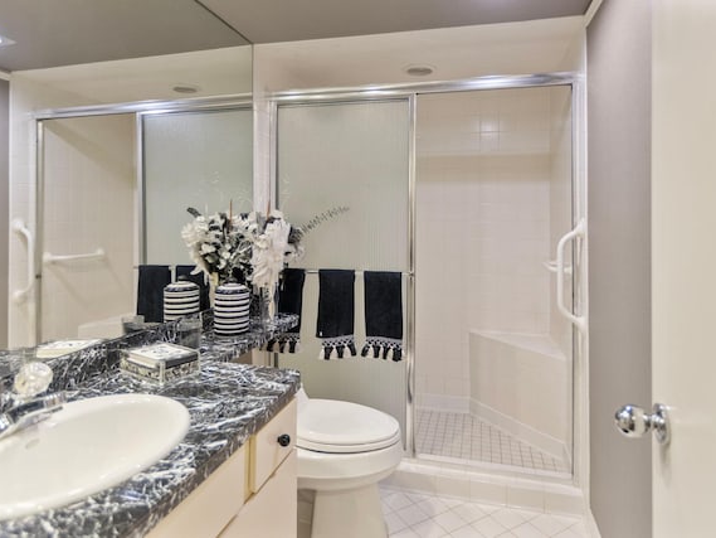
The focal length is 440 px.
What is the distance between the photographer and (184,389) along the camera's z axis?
4.04 feet

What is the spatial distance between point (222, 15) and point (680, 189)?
1928mm

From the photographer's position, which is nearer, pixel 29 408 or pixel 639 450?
pixel 29 408

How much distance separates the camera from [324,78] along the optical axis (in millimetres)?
2759

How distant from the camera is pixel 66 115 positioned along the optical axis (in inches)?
48.8

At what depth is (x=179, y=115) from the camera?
5.79 ft

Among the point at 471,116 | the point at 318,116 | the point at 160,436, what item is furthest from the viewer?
the point at 471,116

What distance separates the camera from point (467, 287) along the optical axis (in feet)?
10.6

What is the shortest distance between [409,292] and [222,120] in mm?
1227

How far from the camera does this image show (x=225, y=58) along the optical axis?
2.08m

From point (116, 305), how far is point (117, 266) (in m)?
0.13

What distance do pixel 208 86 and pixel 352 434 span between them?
5.32 ft

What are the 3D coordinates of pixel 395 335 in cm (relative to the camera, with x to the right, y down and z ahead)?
(20, 35, 230)

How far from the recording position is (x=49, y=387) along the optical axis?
120cm

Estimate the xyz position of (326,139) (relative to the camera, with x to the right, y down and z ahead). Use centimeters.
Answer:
(-17, -70, 239)

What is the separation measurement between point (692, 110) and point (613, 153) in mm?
989

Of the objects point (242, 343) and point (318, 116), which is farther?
point (318, 116)

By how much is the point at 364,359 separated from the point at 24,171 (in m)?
1.72

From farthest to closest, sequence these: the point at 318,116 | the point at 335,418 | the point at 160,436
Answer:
the point at 318,116
the point at 335,418
the point at 160,436

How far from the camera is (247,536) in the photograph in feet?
3.43

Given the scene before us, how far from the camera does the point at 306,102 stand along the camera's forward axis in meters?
2.40

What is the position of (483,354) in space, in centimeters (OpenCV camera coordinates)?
(88, 60, 309)

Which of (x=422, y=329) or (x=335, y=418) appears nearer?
(x=335, y=418)
